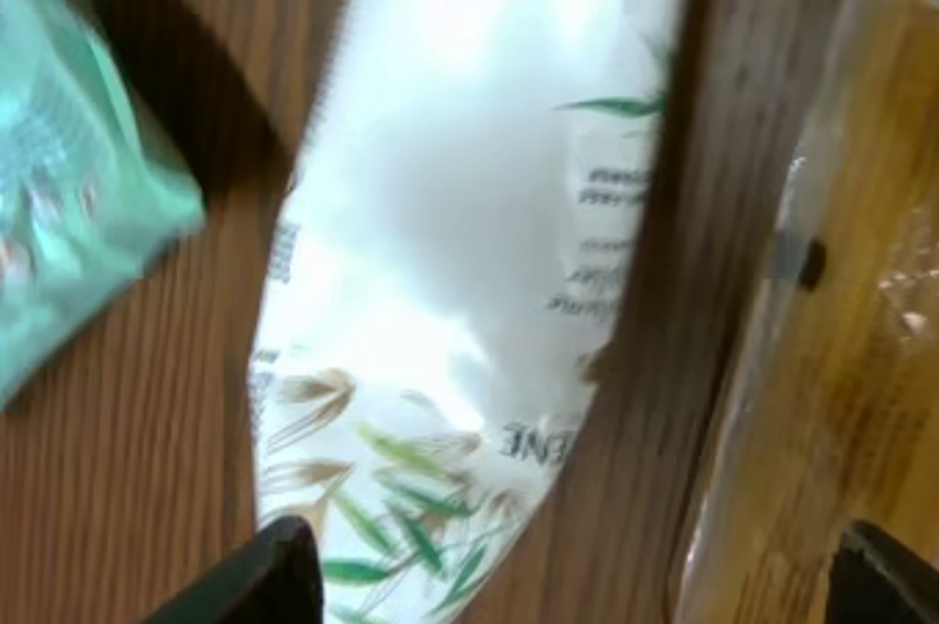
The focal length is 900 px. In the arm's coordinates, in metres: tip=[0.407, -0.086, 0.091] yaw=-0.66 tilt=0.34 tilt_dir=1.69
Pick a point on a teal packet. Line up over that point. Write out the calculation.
Teal packet: at (4, 194)
Going straight down, the gripper lands at: (685, 320)
Offset right in the image ≈ -0.149 m
Offset up in the image ≈ 0.025 m
Image right, in the arm's axes = (cos(yaw), sin(yaw)) = (cos(-0.66), sin(-0.66)) = (0.790, -0.613)
Image up, in the arm's axes = (-sin(yaw), cos(yaw)) = (0.613, 0.790)
Move = offset right × image right + offset up × image up = -0.149 × (0.790, -0.613) + 0.025 × (0.613, 0.790) = (-0.102, 0.111) m
Goal = tip + move = (0.407, -0.086) + (-0.102, 0.111) = (0.305, 0.025) m
Length of the move = √((-0.102)² + 0.111²) = 0.151 m
Lined up already (within 0.02 m)? 0.151 ≥ 0.02, so no
